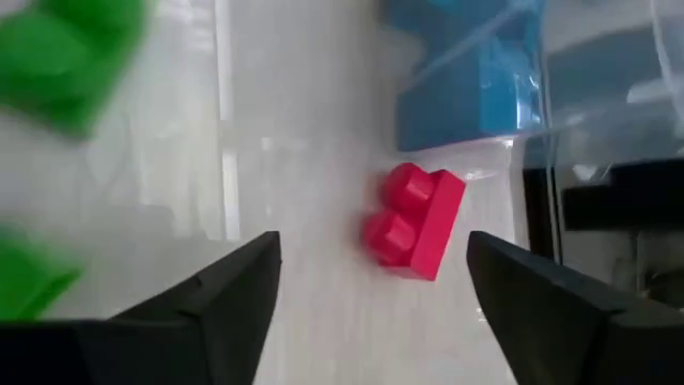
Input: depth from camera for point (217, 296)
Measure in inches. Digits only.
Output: 2.6
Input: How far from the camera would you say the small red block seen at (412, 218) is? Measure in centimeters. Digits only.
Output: 19.1
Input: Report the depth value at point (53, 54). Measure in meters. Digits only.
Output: 0.116
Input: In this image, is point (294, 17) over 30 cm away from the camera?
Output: no
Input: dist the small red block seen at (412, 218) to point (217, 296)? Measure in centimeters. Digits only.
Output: 14.1
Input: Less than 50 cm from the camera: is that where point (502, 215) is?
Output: yes
